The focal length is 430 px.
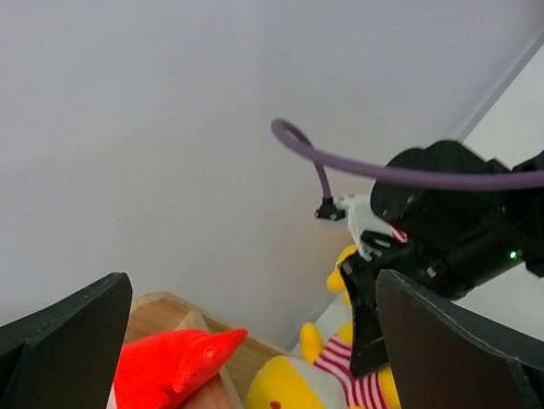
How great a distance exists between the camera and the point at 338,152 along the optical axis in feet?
2.595

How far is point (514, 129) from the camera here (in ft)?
2.661

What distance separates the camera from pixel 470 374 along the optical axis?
0.085 meters

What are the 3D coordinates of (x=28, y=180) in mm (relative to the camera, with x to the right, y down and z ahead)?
(-342, -34, 585)

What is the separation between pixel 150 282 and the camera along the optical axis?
721 mm

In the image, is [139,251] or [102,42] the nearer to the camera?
[102,42]

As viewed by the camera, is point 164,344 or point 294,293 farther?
point 294,293

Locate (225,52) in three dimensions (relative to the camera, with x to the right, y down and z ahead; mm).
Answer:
(-70, -225, 645)

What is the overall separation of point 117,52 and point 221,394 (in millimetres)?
466

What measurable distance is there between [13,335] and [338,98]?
71.8cm

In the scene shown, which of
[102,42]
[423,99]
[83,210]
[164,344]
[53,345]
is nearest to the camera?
[53,345]

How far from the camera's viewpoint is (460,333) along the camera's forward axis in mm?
90

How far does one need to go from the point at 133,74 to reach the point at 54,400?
576mm

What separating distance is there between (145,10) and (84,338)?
22.53 inches

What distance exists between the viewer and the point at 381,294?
14.5 centimetres

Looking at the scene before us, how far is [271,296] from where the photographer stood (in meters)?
0.843

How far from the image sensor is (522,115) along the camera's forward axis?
2.680 feet

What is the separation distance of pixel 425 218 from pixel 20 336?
0.253 metres

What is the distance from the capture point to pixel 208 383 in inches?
14.13

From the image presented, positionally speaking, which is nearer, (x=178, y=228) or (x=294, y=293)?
(x=178, y=228)

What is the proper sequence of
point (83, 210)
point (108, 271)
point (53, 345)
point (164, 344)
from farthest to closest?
point (108, 271)
point (83, 210)
point (164, 344)
point (53, 345)

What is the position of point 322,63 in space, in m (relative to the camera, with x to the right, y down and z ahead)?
(0.081, -0.229, 0.718)

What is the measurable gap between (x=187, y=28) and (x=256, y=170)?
244 millimetres
